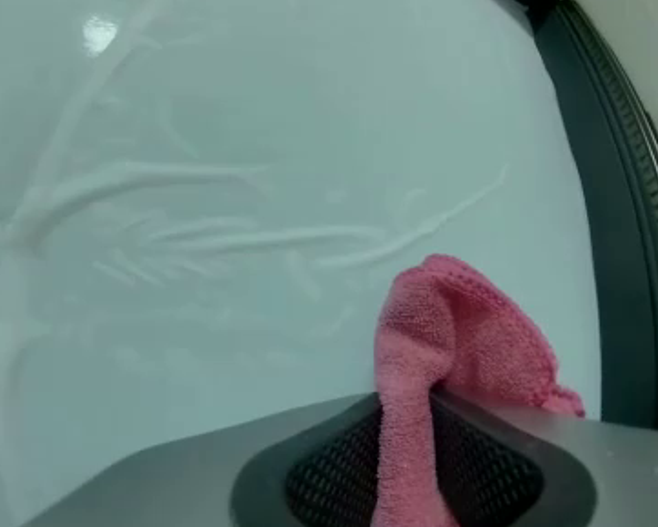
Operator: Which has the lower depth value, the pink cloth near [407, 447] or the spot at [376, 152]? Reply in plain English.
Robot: Comparing the pink cloth near [407, 447] with the spot at [376, 152], the nearer to the camera is the pink cloth near [407, 447].
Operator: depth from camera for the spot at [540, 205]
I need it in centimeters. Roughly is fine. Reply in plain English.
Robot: The depth of the spot at [540, 205] is 18 cm.
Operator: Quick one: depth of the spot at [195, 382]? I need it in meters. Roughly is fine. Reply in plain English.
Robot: Measured from the camera, the spot at [195, 382] is 0.09 m away.
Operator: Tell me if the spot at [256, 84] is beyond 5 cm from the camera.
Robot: Yes
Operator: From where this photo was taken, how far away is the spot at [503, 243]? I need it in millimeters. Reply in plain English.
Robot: The estimated depth of the spot at [503, 243] from the camera is 154 mm.
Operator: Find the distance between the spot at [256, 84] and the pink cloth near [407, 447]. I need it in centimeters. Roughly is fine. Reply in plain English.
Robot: The distance separating the spot at [256, 84] and the pink cloth near [407, 447] is roughly 17 cm.
